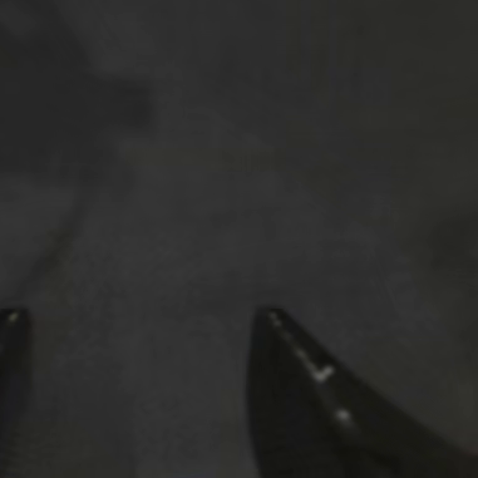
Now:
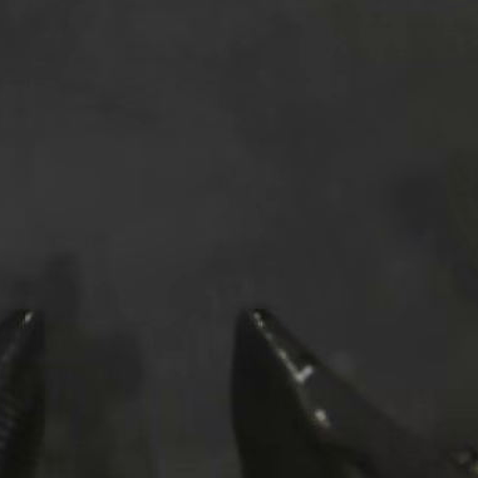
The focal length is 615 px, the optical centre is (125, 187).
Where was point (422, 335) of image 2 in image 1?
[406, 378]
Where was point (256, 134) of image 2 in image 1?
[291, 150]
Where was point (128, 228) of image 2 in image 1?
[134, 243]
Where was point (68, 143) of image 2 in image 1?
[79, 138]
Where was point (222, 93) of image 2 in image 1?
[263, 94]
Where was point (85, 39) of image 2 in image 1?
[112, 3]
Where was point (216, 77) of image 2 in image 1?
[260, 72]
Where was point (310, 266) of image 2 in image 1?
[314, 301]
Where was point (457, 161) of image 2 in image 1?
out of view
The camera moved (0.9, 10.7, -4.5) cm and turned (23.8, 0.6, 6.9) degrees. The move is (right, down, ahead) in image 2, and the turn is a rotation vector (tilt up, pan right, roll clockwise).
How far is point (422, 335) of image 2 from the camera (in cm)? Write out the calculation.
Same point in image 1: (406, 378)
Lens distortion: small
Without the rotation = (406, 378) rotated by (-23.8, -0.6, -6.9) degrees = (510, 670)
Shift in y = 670 - 335 = 335 px
Pixels from centre = 670 - 187 = 483 px
Depth = (focal length * move down - pixels from centre * move ahead) / shift = (615 * 10.7 - 483 * (-4.5)) / 335 = (6580.5 - (-2173.5)) / 335 = 8754 / 335 = 26.1 cm
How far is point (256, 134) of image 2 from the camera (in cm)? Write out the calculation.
Same point in image 1: (291, 150)
Lens distortion: small
Without the rotation = (291, 150) rotated by (-23.8, -0.6, -6.9) degrees = (303, 393)
Shift in y = 393 - 134 = 259 px
Pixels from centre = 393 - 187 = 206 px
Depth = (focal length * move down - pixels from centre * move ahead) / shift = (615 * 10.7 - 206 * (-4.5)) / 259 = (6580.5 - (-927)) / 259 = 7507.5 / 259 = 29.0 cm
